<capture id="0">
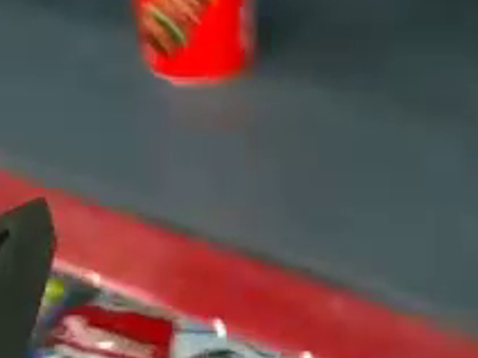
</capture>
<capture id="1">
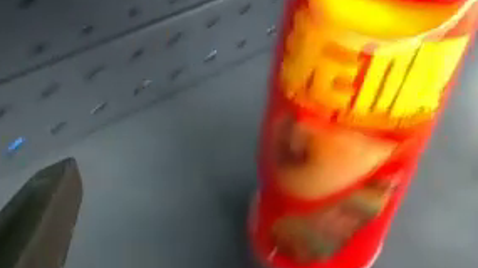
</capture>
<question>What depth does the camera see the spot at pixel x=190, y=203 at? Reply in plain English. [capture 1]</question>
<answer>I'd say 0.275m.</answer>
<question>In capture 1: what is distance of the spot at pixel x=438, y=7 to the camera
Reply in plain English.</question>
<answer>Roughly 0.151m from the viewpoint.</answer>
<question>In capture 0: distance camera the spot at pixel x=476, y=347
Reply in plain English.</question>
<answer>Estimated at 0.299m.</answer>
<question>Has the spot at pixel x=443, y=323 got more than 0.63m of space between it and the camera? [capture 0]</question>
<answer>no</answer>
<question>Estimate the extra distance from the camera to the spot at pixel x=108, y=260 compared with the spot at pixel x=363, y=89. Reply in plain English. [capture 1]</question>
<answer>The spot at pixel x=108, y=260 sits 0.081m further back.</answer>
